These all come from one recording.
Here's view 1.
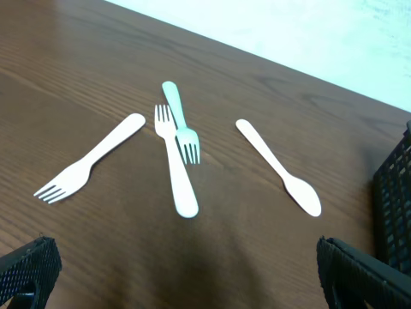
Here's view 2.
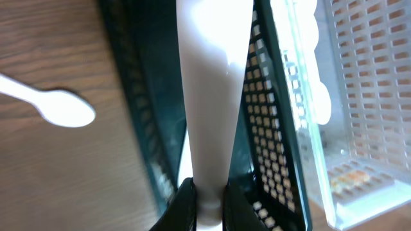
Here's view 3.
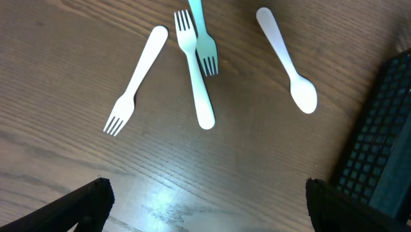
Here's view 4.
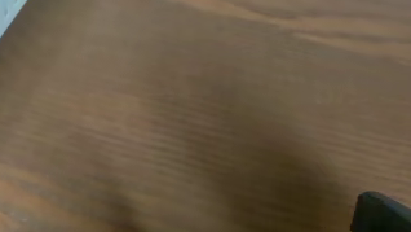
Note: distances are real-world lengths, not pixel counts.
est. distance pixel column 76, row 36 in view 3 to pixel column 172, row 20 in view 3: 13.5cm
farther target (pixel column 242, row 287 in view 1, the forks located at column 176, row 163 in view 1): The forks located at column 176, row 163 in view 1
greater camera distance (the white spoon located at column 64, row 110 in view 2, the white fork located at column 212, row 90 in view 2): The white spoon
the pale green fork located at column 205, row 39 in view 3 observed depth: 28.3cm
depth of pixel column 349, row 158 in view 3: 27.1cm
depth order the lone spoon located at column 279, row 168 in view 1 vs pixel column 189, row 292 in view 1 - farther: The lone spoon located at column 279, row 168 in view 1
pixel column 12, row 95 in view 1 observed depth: 32.2cm
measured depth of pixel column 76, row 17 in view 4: 27.7cm
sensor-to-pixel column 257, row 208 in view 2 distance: 25.3cm
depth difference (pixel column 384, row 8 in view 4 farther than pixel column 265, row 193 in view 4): 11.5cm
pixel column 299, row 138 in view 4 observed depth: 26.5cm
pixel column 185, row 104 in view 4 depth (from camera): 26.0cm
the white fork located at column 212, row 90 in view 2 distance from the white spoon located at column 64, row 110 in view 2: 20.8cm
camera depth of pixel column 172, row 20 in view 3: 28.8cm
